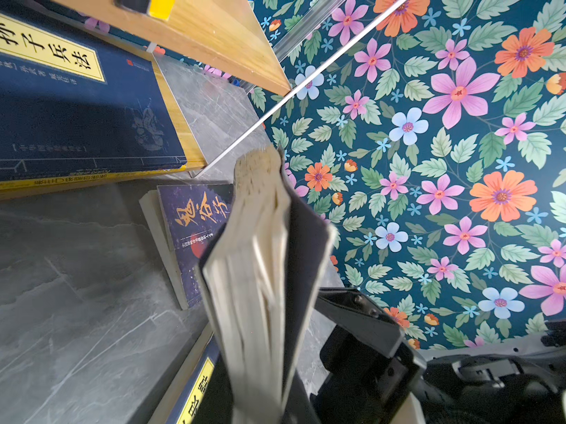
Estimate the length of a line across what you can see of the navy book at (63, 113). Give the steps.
Real span ≈ 13.8 cm
Edge pixels: (57, 20), (68, 175)
Span in pixels = √((68 − 57)² + (175 − 20)²) = 155 px
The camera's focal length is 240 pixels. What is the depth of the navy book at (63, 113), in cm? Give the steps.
Depth = focal length × real span / span in pixels = 240 × 13.8 / 155 = 21.4 cm
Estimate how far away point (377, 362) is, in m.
0.179
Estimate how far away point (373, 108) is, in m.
0.664
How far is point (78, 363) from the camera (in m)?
0.205
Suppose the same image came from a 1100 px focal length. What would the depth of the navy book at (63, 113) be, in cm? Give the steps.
Depth = focal length × real span / span in pixels = 1100 × 13.8 / 155 = 97.9 cm
